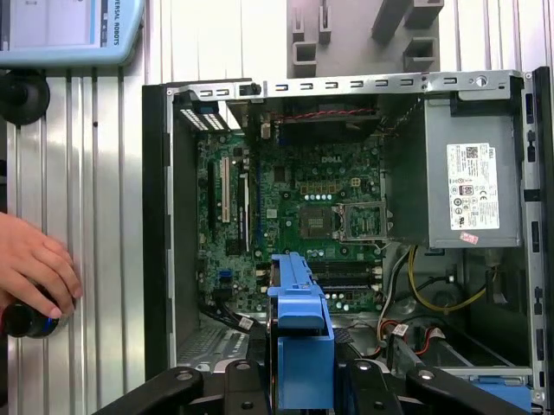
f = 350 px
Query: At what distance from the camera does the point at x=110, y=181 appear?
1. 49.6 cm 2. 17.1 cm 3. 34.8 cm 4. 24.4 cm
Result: 1
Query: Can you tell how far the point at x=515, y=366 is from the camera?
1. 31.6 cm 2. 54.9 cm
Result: 1
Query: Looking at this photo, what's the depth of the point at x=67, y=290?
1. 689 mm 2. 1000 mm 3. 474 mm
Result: 3
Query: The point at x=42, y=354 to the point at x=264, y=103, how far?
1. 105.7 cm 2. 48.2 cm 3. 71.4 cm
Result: 2
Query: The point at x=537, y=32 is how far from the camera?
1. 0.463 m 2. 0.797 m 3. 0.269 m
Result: 1
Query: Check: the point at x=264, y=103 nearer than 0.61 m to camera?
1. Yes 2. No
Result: 1
